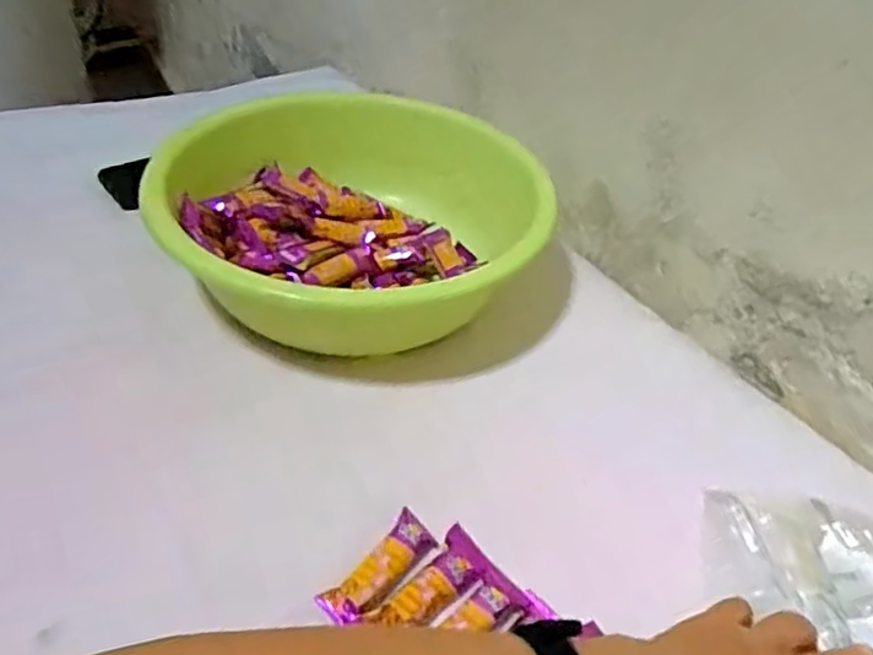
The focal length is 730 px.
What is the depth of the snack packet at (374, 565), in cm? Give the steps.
Edge pixels: (423, 525), (328, 620)
Actual span ~ 8.1 cm
Span in pixels = sqrt((423 - 328)**2 + (620 - 525)**2) = 134 px
Distance = focal length * actual span / span in pixels = 730 * 8.1 / 134 = 44.1 cm
